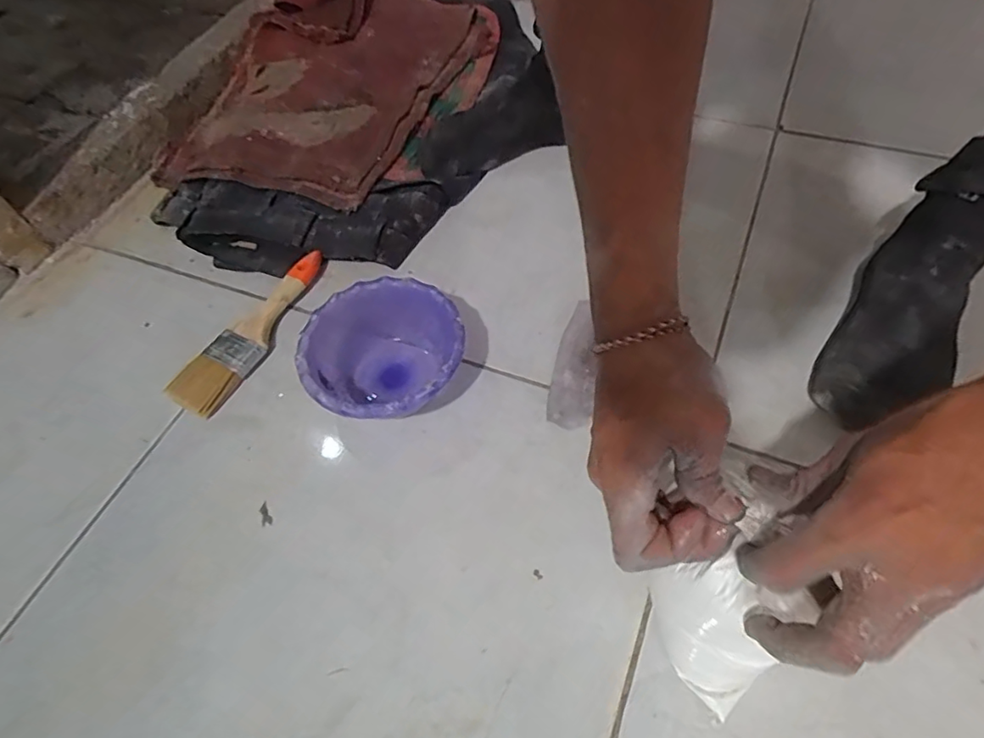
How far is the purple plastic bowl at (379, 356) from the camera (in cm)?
46.5
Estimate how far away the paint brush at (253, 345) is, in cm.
52.1
